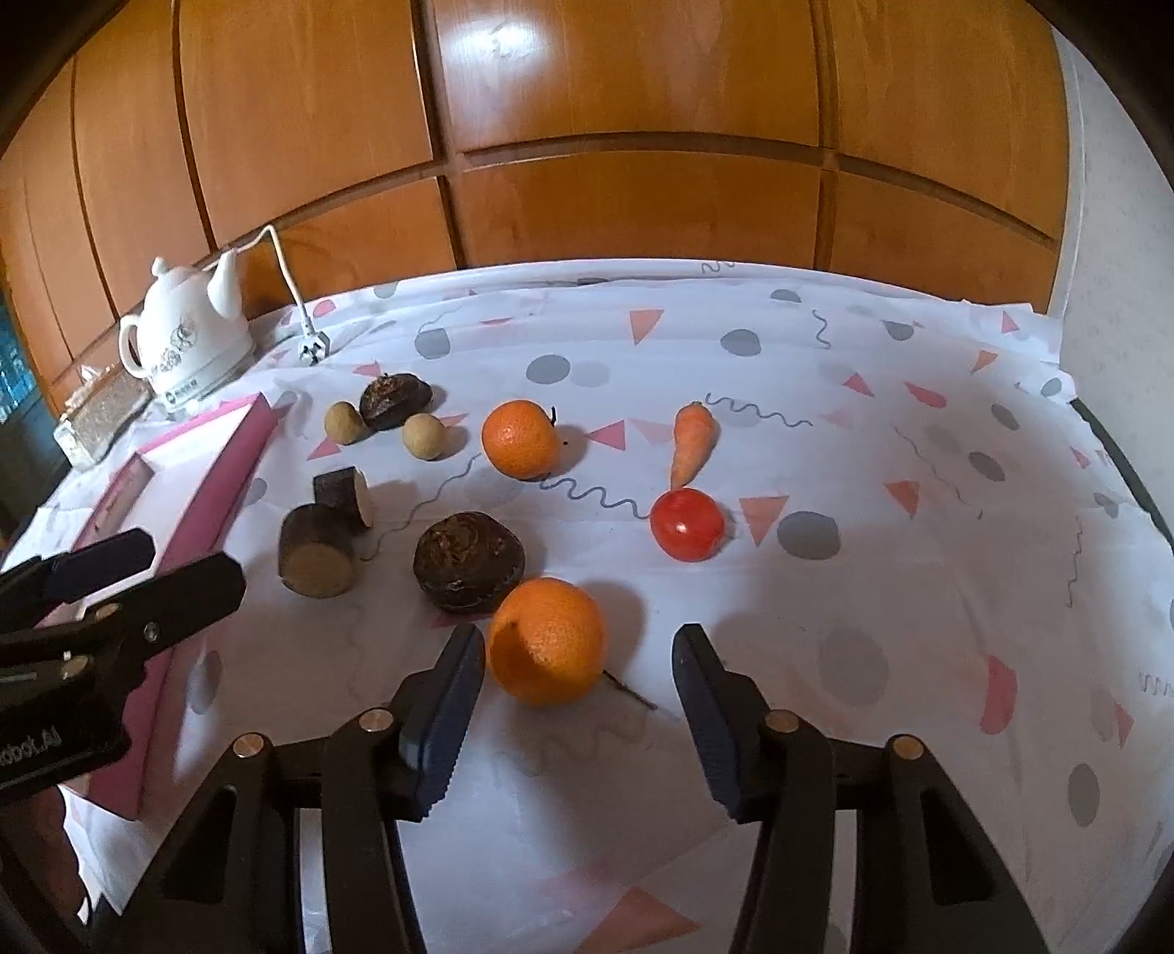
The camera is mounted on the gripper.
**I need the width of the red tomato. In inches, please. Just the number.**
1.2

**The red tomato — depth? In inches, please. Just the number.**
6.7

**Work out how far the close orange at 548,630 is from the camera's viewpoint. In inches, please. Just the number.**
5.0

